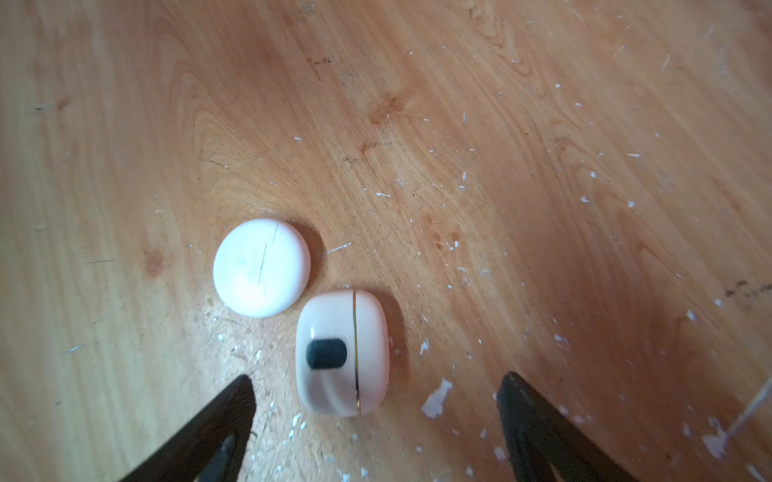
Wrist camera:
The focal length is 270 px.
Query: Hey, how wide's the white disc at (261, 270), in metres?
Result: 0.049 metres
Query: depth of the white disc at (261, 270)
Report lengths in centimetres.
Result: 13.7 centimetres
